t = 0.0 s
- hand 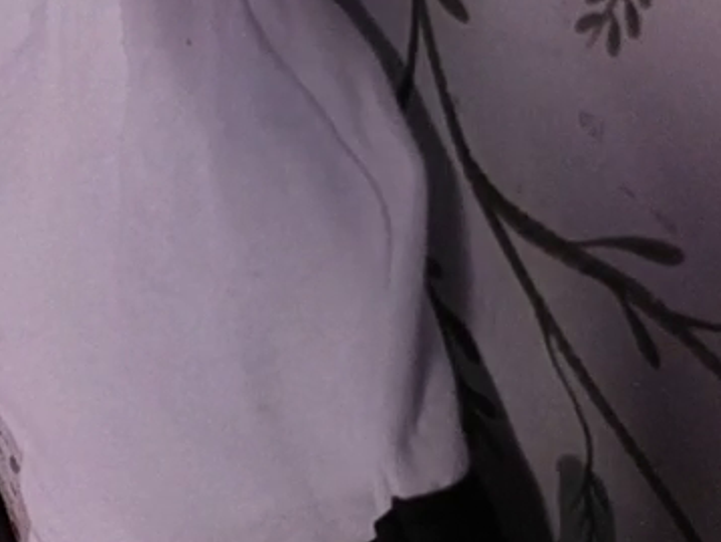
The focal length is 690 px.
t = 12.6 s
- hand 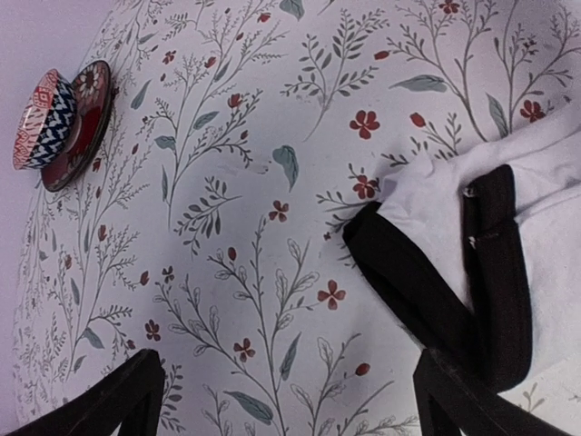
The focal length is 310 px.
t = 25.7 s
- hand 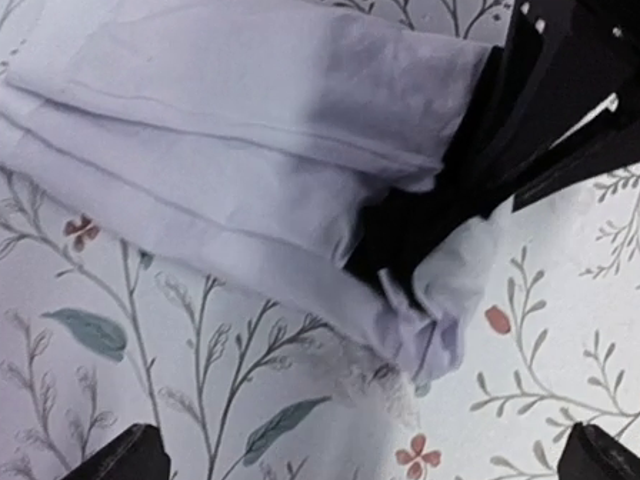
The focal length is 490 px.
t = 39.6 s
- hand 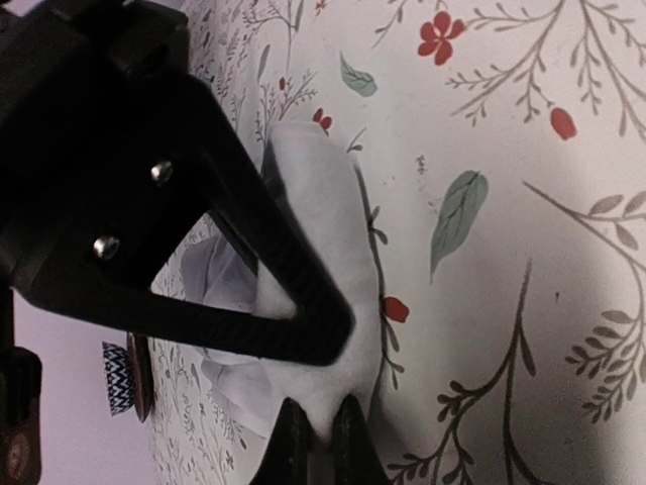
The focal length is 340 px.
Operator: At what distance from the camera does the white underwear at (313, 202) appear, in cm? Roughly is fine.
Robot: 10 centimetres
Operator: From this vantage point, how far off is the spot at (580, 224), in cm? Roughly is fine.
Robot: 6 centimetres
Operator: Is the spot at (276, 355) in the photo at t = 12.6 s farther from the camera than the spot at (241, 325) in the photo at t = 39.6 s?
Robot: Yes
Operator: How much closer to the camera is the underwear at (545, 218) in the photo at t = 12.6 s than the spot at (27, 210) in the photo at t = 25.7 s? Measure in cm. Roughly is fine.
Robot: 7 centimetres
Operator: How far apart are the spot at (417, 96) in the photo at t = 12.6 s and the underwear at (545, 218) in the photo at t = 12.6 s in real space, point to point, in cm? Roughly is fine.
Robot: 9 centimetres
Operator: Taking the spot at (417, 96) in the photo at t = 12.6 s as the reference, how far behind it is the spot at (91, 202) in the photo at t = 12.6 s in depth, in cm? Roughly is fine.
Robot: 11 centimetres
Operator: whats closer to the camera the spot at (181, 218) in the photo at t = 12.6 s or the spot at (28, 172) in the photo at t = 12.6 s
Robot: The spot at (181, 218) in the photo at t = 12.6 s
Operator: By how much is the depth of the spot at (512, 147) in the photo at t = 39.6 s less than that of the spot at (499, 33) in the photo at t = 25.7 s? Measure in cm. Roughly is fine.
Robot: 11 centimetres
